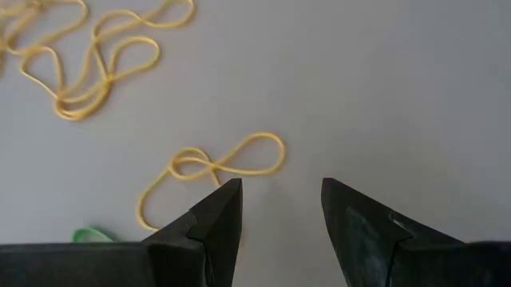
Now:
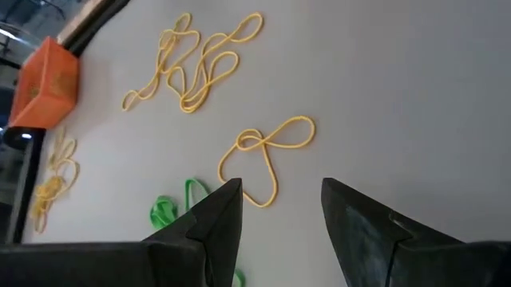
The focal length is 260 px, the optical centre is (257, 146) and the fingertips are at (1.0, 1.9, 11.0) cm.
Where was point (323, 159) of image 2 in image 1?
[299, 189]
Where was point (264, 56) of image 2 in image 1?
[201, 51]
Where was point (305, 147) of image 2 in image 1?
[274, 174]
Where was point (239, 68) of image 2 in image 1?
[161, 62]
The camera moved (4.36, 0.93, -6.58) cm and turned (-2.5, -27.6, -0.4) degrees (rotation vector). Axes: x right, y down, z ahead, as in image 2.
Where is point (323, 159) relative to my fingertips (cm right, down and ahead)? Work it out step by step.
Same point in image 1: (299, 189)
Lens distortion: small
Corrected for the turn = (299, 189) rotated by (2.5, 27.6, 0.4) degrees = (450, 187)
Shift in x = 450 - 323 = 127 px
Pixels from centre = 450 - 257 = 193 px
Depth = (focal length * move right - pixels from centre * move ahead) / shift = (260 * 4.36 - 193 * (-6.58)) / 127 = (1133.6 - (-1269.94)) / 127 = 2403.54 / 127 = 18.9 cm
Right of the camera = (x - centre x) * depth / focal length = (323 - 257) * 18.9 / 260 = 4.8 cm
Down from the camera = (y - centre y) * depth / focal length = (159 - 146) * 18.9 / 260 = 0.9 cm
Offset = (right, down, depth) - fingertips = (4.8, 0.9, 18.9) - (1.0, 1.9, 11.0) = (3.8, -1.0, 7.9) cm
If I closed now, would that point be between the fingertips? no
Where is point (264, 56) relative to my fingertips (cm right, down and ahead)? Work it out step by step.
Same point in image 1: (201, 51)
Lens distortion: small
Corrected for the turn = (201, 51) rotated by (2.5, 27.6, 0.4) degrees = (330, 36)
Shift in x = 330 - 264 = 66 px
Pixels from centre = 330 - 257 = 73 px
Depth = (focal length * move right - pixels from centre * move ahead) / shift = (260 * 4.36 - 73 * (-6.58)) / 66 = (1133.6 - (-480.34)) / 66 = 1613.94 / 66 = 24.5 cm
Right of the camera = (x - centre x) * depth / focal length = (264 - 257) * 24.5 / 260 = 0.7 cm
Down from the camera = (y - centre y) * depth / focal length = (56 - 146) * 24.5 / 260 = -8.5 cm
Offset = (right, down, depth) - fingertips = (0.7, -8.5, 24.5) - (1.0, 1.9, 11.0) = (-0.3, -10.4, 13.5) cm
If I closed now, would that point be between the fingertips? no
